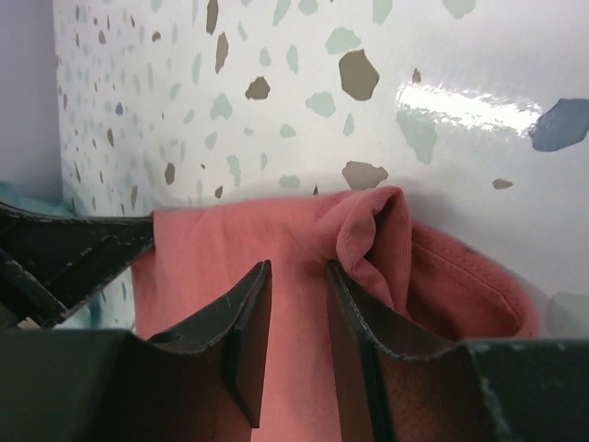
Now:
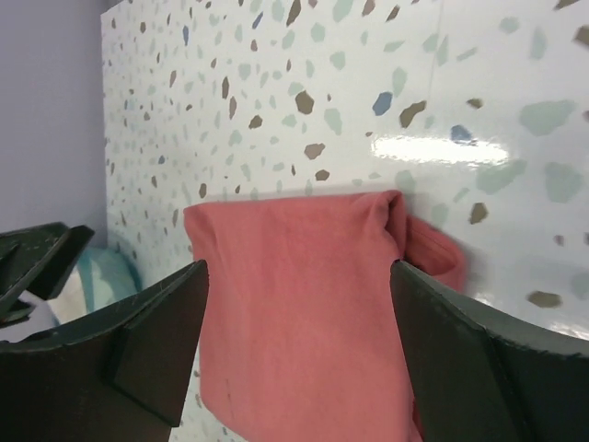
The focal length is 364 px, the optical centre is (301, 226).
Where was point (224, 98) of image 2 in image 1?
[209, 32]
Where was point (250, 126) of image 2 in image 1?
[248, 94]
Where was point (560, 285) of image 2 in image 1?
out of view
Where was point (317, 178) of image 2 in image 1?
hidden
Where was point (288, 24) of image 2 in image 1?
out of view
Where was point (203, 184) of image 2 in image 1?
[171, 165]
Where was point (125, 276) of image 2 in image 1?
hidden
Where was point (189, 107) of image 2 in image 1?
[156, 36]
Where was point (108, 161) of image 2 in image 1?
[60, 90]
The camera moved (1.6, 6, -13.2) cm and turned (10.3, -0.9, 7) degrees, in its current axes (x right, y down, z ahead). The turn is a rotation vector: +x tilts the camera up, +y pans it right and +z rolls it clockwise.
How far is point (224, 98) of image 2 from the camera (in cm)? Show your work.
Same point in image 1: (209, 32)
Lens distortion: small
Corrected for the turn = (209, 32) rotated by (-10.3, 0.9, -7) degrees = (204, 121)
Shift in y = 121 − 98 = 23 px
Pixels from centre = 121 − 226 = -105 px
Depth = (focal length × move down − pixels from centre × move ahead) / shift = (364 × 6 − (-105) × (-13.2)) / 23 = (2184 − 1386) / 23 = 798 / 23 = 34.7 cm
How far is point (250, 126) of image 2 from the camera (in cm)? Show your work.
Same point in image 1: (248, 94)
Lens distortion: small
Corrected for the turn = (248, 94) rotated by (-10.3, 0.9, -7) degrees = (245, 171)
Shift in y = 171 − 126 = 45 px
Pixels from centre = 171 − 226 = -55 px
Depth = (focal length × move down − pixels from centre × move ahead) / shift = (364 × 6 − (-55) × (-13.2)) / 45 = (2184 − 726) / 45 = 1458 / 45 = 32.4 cm
